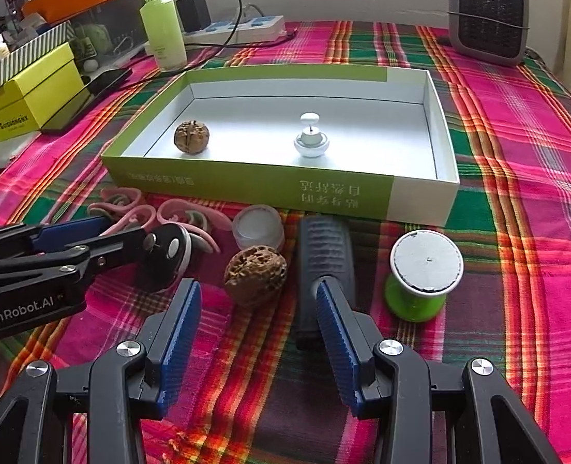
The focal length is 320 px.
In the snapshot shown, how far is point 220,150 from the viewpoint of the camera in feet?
0.80

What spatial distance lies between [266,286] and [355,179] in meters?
0.07

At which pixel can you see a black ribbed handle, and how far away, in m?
(322, 263), 0.145 m

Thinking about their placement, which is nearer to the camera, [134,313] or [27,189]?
[134,313]

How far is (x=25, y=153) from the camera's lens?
319 mm

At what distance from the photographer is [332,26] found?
1.488 ft

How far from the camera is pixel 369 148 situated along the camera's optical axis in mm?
226

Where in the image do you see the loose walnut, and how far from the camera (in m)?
[256,273], 0.142 m

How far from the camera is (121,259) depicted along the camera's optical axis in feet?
0.49

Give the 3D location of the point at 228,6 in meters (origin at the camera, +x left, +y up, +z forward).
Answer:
(0.112, 0.484, 0.553)

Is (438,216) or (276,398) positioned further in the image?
(438,216)

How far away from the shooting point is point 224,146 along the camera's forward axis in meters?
0.25

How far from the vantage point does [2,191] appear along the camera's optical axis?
269 mm

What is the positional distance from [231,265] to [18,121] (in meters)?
0.48

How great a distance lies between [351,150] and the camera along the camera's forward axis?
227 mm

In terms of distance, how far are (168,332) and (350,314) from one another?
0.182 feet

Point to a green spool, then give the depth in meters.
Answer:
(423, 279), 0.124 meters

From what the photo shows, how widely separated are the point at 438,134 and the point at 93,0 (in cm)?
62.5

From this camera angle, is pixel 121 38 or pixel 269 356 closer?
pixel 269 356

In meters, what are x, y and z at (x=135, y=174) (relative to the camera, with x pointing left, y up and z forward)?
(0.107, 0.041, 0.208)
